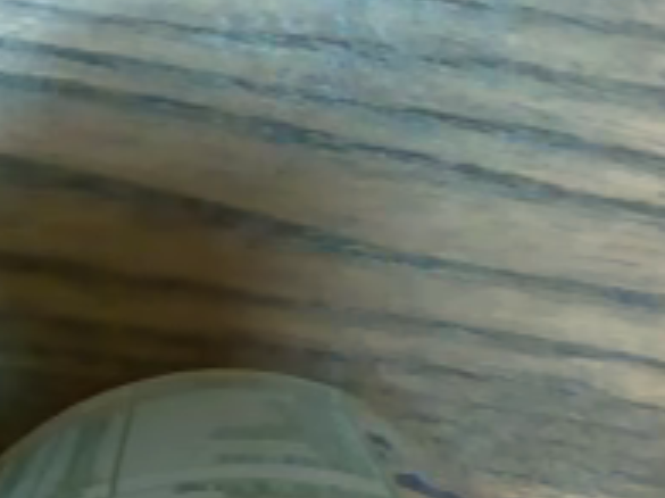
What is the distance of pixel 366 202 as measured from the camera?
0.394ft

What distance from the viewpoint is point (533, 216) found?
12.3cm

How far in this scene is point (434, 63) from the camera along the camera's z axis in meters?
0.120

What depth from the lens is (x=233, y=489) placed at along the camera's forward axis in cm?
7.9

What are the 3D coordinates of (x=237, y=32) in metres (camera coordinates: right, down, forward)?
(-0.010, -0.022, 0.117)

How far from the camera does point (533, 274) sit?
123 mm

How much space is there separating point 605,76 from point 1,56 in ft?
0.210

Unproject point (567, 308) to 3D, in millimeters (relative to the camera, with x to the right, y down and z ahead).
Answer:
(26, 7, 124)

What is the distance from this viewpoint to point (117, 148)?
0.116m

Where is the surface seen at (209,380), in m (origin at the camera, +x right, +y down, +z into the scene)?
(-0.013, 0.014, 0.114)

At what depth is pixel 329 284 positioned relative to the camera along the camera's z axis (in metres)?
0.120

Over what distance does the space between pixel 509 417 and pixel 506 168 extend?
0.091ft

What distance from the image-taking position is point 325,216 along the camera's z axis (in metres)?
0.120

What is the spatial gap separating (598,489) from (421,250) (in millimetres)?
34

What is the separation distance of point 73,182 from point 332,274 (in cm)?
2.9

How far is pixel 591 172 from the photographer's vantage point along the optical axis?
123 mm
